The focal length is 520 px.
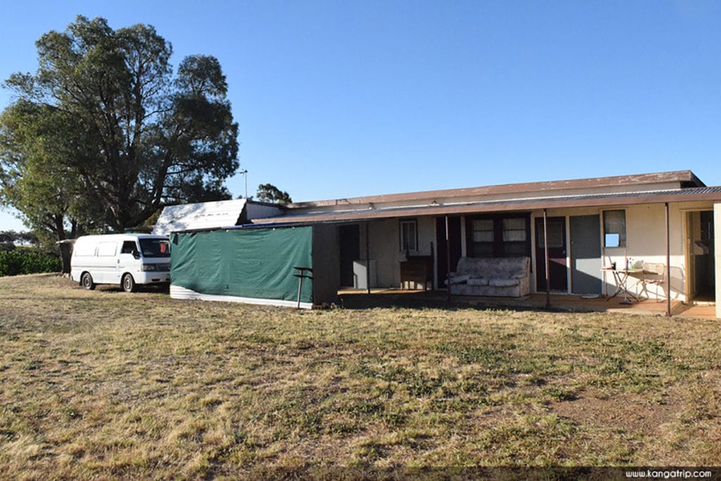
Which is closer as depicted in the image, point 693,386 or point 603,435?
point 603,435

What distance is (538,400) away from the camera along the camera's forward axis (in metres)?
5.01

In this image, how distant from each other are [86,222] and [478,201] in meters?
20.9

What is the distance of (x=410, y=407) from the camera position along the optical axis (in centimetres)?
487

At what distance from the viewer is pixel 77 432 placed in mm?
4363

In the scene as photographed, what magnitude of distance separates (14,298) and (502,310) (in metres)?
13.5

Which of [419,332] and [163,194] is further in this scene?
[163,194]

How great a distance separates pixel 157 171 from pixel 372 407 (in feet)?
75.8

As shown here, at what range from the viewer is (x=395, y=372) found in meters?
6.05

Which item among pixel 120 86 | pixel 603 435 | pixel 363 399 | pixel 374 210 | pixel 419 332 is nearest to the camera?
pixel 603 435

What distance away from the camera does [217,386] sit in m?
5.63

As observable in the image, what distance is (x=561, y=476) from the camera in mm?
3457

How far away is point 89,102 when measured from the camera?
78.7ft

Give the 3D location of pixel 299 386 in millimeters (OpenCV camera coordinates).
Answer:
(-658, 1575, 5605)

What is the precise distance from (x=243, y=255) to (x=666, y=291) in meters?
9.81

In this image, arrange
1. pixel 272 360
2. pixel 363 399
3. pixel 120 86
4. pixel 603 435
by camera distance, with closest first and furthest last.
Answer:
pixel 603 435
pixel 363 399
pixel 272 360
pixel 120 86

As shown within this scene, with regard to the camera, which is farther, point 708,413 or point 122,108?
point 122,108

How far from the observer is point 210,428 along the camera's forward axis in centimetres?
442

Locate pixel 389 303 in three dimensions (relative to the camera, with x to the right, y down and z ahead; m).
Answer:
(0.70, 1.51, 12.37)

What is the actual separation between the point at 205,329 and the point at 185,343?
1.25 metres

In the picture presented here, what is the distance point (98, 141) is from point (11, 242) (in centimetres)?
3951

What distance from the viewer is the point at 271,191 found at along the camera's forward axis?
167 ft

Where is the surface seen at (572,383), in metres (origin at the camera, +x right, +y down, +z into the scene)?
(2.26, 1.52, 5.53)
